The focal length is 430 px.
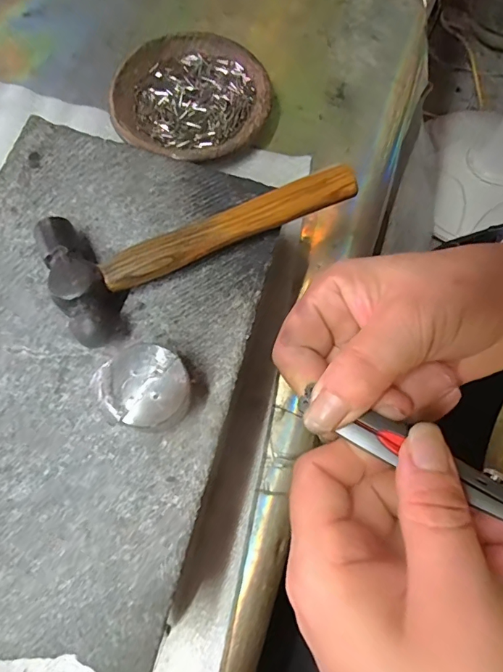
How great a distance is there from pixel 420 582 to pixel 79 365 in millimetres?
157

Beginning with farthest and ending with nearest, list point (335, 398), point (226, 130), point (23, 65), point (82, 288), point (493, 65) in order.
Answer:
1. point (493, 65)
2. point (23, 65)
3. point (226, 130)
4. point (82, 288)
5. point (335, 398)

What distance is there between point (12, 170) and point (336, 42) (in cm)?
26.6

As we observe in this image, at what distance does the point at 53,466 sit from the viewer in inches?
7.21

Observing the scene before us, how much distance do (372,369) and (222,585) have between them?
14.2 centimetres

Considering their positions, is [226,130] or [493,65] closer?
[226,130]

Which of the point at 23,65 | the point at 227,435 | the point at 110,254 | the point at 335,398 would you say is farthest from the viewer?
the point at 23,65

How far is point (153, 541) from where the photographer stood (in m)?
0.17

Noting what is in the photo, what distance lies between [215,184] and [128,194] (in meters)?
0.05

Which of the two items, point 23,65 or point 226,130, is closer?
point 226,130

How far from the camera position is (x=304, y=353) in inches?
7.28

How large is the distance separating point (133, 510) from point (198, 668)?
0.311ft

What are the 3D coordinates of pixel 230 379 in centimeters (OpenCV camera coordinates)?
(-0.9, 2.0, 19.7)

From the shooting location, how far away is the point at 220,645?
20.8cm

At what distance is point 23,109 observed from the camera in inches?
12.46

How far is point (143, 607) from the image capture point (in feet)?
0.55

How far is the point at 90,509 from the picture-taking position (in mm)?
178

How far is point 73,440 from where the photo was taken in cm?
18.7

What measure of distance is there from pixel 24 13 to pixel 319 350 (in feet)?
1.23

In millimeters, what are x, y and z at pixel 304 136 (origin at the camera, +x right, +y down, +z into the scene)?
(38, -144, 313)

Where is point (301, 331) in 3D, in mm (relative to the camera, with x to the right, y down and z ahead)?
(22, -2, 188)

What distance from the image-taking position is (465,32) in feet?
3.55

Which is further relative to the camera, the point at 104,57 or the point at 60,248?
the point at 104,57
